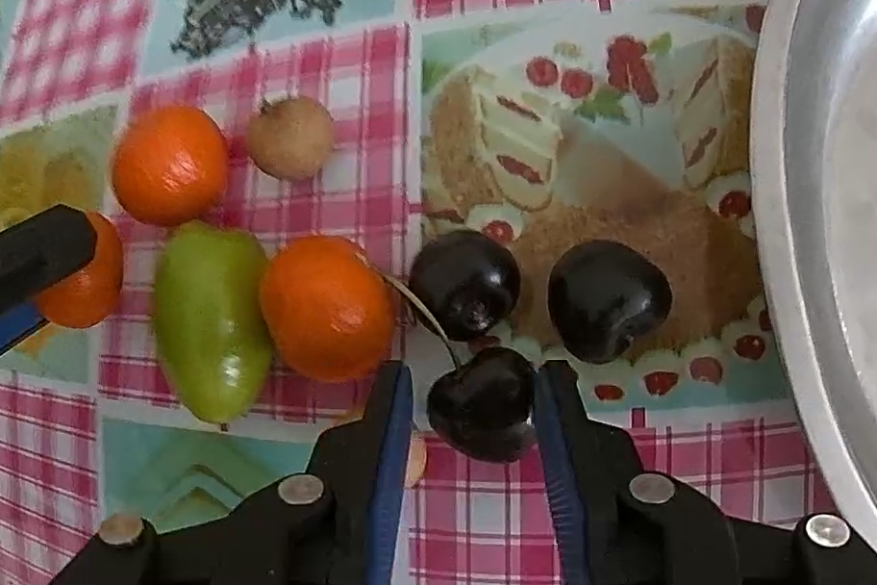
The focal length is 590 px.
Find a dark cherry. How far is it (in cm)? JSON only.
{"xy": [611, 297], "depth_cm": 13.0}
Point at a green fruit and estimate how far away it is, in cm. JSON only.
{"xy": [210, 332], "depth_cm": 14.1}
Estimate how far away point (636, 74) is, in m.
0.162
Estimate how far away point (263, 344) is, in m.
0.150
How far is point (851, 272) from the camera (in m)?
0.135
